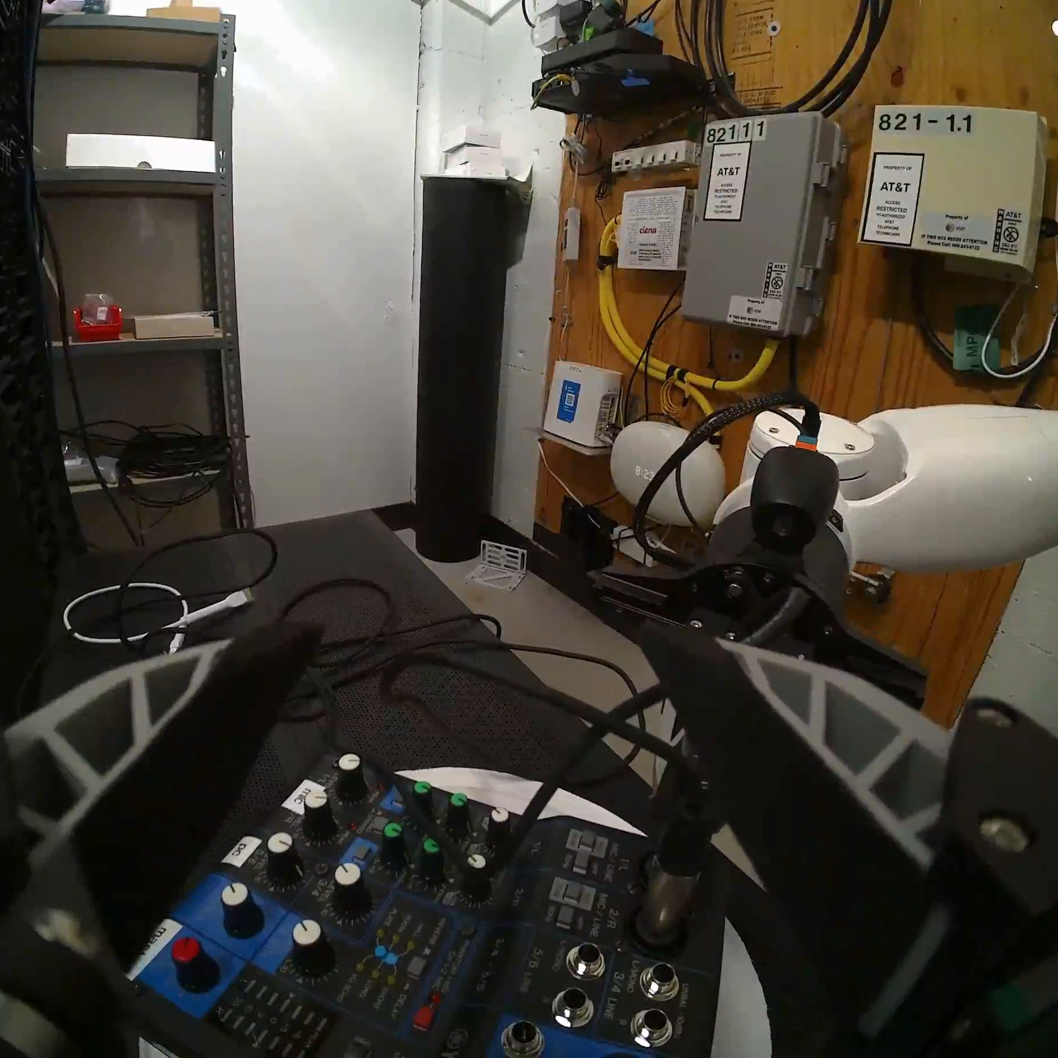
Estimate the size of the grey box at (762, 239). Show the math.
Actual size ≈ 36.0 cm
Endpoints: (750, 328), (781, 114)
Apparent size = √((781 - 750)² + (328 - 114)²) = 216 px
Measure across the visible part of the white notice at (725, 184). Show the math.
Actual size ≈ 13.9 cm
Endpoints: (721, 220), (732, 142)
Apparent size = √((732 - 721)² + (220 - 142)²) = 79 px
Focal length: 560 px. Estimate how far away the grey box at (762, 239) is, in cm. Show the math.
Depth = focal length · actual size / apparent size = 560 · 36.0 / 216 = 93.3 cm
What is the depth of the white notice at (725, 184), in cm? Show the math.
Depth = focal length · actual size / apparent size = 560 · 13.9 / 79 = 98.5 cm
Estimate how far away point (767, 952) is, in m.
0.217
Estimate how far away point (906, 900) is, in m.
0.051
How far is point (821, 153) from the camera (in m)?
0.811
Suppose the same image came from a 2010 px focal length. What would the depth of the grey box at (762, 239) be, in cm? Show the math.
Depth = focal length · actual size / apparent size = 2010 · 36.0 / 216 = 335.0 cm
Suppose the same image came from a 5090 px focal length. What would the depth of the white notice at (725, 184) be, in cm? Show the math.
Depth = focal length · actual size / apparent size = 5090 · 13.9 / 79 = 895.6 cm
